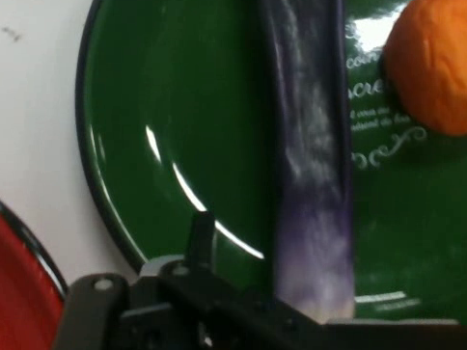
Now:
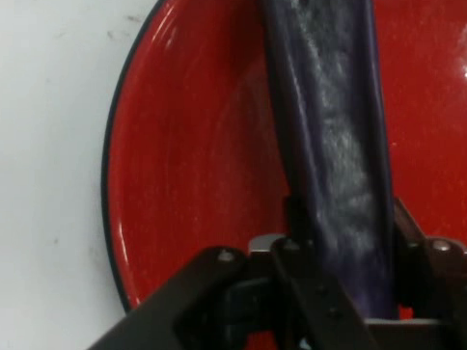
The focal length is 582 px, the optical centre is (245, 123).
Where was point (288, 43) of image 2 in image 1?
moved
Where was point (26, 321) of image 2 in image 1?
out of view
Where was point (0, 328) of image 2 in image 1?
out of view
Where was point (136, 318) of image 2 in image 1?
on the gripper
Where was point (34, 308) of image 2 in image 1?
out of view
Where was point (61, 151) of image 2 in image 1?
out of view
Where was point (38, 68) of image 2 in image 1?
out of view
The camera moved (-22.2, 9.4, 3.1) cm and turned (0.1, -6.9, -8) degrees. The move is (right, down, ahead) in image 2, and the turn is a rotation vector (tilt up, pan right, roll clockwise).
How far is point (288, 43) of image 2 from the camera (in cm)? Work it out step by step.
Match in image 1: it moved, so can't triangulate
Depth ≈ 16.4 cm
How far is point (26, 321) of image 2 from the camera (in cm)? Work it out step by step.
Match in image 1: out of view, so can't triangulate
Depth ≈ 24.8 cm
